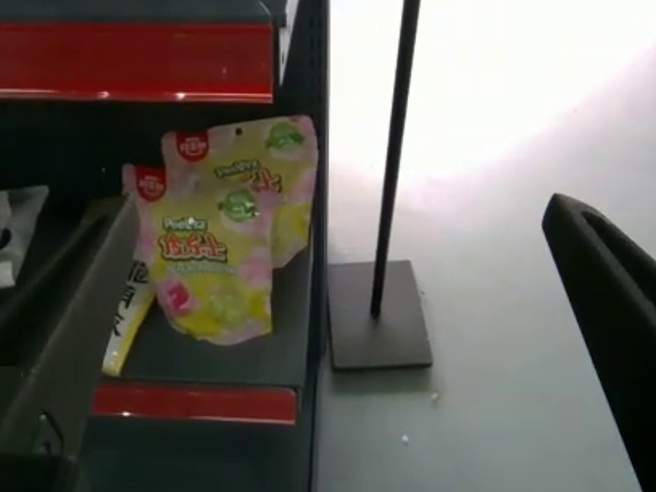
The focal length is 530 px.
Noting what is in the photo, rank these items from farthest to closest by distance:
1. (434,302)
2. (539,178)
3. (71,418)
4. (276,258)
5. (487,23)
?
1. (487,23)
2. (539,178)
3. (434,302)
4. (276,258)
5. (71,418)

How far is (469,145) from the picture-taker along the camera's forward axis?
63.08 inches

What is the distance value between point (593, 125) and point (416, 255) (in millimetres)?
784

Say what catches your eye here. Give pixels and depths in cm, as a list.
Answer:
- black stand pole (394,134): 86.7 cm

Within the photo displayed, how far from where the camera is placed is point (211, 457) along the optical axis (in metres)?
0.923

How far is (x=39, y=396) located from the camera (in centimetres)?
7.7

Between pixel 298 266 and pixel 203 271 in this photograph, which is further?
pixel 298 266

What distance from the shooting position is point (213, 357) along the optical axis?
0.611 metres

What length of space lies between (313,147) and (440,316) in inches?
29.98

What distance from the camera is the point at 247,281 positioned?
1.833 ft

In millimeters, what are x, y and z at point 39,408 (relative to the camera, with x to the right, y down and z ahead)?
(-43, 24, 77)

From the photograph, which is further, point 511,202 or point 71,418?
point 511,202

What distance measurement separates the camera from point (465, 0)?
2.069 metres

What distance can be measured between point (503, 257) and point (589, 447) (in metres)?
0.466

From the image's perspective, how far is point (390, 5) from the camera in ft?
6.642

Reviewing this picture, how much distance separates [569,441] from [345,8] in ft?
5.365

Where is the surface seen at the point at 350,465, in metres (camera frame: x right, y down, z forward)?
(0.044, 0.422, 1.037)

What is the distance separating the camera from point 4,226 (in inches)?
26.71
